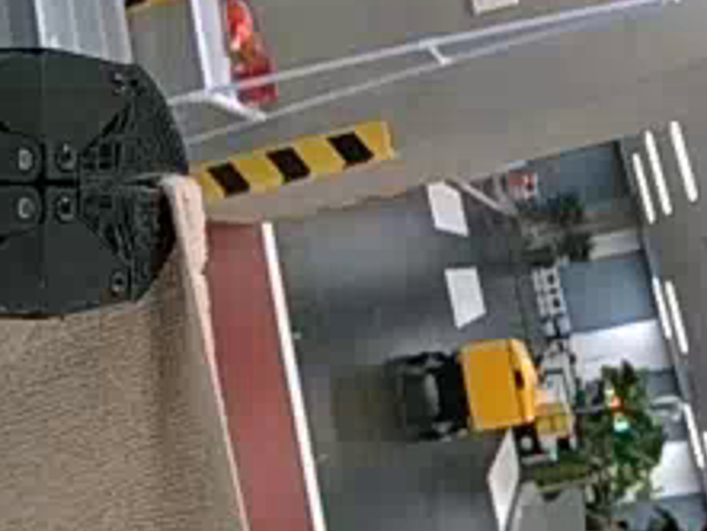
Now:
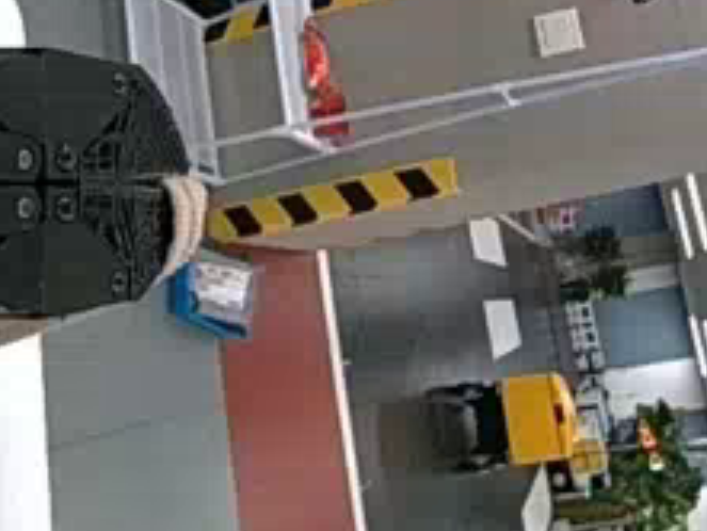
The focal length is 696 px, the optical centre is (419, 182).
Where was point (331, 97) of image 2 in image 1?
[255, 59]
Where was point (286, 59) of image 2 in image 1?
[205, 20]
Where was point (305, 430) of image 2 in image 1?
[252, 406]
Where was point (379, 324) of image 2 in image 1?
[331, 296]
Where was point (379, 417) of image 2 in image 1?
[333, 391]
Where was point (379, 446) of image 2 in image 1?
[334, 418]
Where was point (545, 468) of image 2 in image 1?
[512, 433]
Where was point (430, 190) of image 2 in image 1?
[364, 154]
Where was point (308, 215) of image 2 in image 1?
[240, 186]
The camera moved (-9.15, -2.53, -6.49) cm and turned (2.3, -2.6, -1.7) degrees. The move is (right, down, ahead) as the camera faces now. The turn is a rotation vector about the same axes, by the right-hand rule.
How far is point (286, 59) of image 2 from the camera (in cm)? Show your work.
Same point in image 1: (205, 20)
Lens distortion: small
Corrected for the turn = (205, 20) rotated by (-2.3, 2.6, 1.7) degrees = (245, 45)
Shift in x = 245 - 286 = -41 px
Pixels from centre = 245 - 419 = -174 px
Depth = (focal length * move right - pixels from centre * move ahead) / shift = (696 * (-9.15) - (-174) * (-6.49)) / (-41) = (-6368.4 - 1129.26) / (-41) = -7497.66 / (-41) = 182.9 cm
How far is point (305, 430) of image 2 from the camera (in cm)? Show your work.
Same point in image 1: (252, 406)
Lens distortion: small
Corrected for the turn = (252, 406) rotated by (-2.3, 2.6, 1.7) degrees = (276, 430)
Shift in x = 276 - 305 = -29 px
Pixels from centre = 276 - 419 = -143 px
Depth = (focal length * move right - pixels from centre * move ahead) / shift = (696 * (-9.15) - (-143) * (-6.49)) / (-29) = (-6368.4 - 928.07) / (-29) = -7296.47 / (-29) = 251.6 cm
